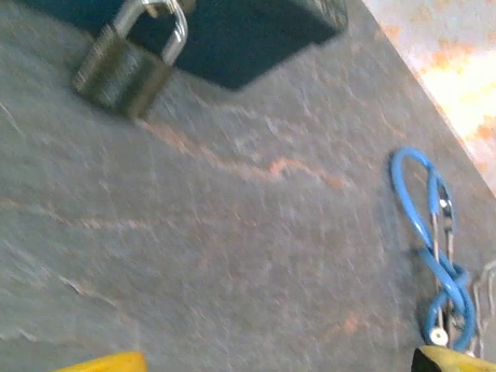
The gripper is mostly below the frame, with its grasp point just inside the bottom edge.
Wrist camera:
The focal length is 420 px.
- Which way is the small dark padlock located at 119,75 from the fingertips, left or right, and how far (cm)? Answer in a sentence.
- The lateral move that lines the hand up with the small dark padlock located at 119,75 is 6.4 centimetres to the left.
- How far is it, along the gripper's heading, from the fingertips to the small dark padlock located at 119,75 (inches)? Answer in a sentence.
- Ignoring sideways offset, the small dark padlock located at 119,75 is ahead of the fingertips along the gripper's pointing direction by 4.1 inches.
